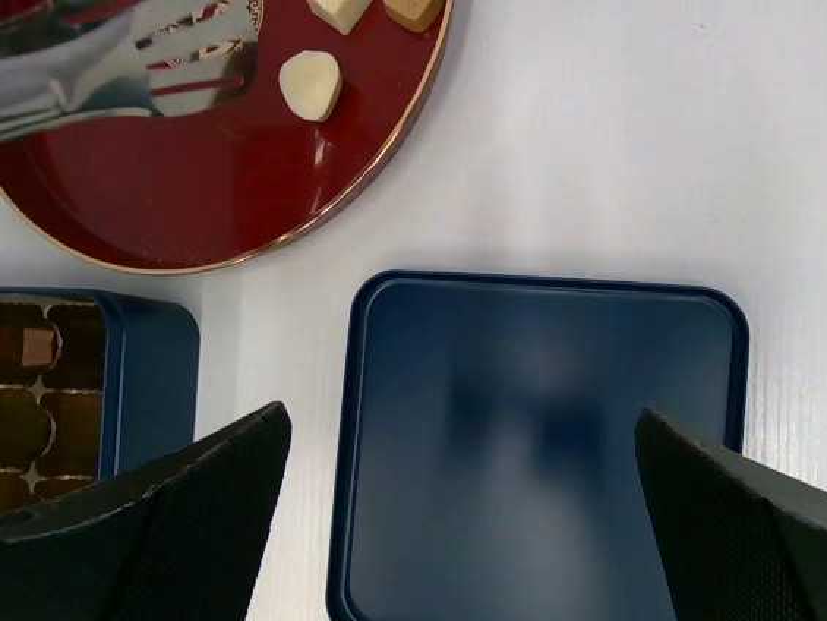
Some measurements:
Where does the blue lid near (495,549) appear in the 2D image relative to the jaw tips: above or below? below
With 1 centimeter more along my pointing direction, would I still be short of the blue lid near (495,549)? yes
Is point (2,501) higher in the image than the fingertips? no
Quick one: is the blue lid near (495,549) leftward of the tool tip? no
